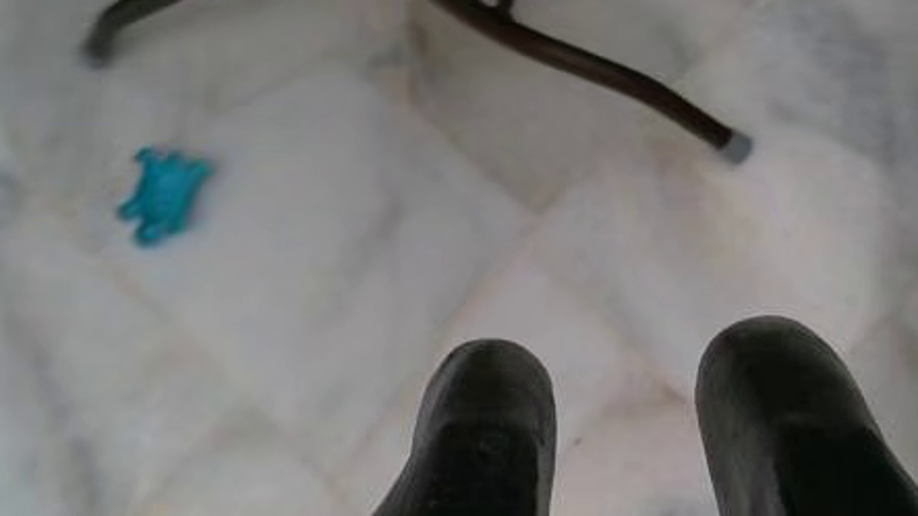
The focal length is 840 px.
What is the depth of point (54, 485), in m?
0.729
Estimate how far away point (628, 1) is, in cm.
79.6
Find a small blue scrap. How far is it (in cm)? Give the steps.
Pixel: (164, 191)
Endpoints: (145, 248), (179, 150)
Size in the image = sqrt((179 - 145)^2 + (248 - 150)^2) = 104 px
Real size ≈ 9.8 cm
Distance = focal length * real size / size in the image = 840 * 9.8 / 104 = 79.2 cm
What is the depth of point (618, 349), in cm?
70.3
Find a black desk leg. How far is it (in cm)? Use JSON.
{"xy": [504, 17], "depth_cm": 62.3}
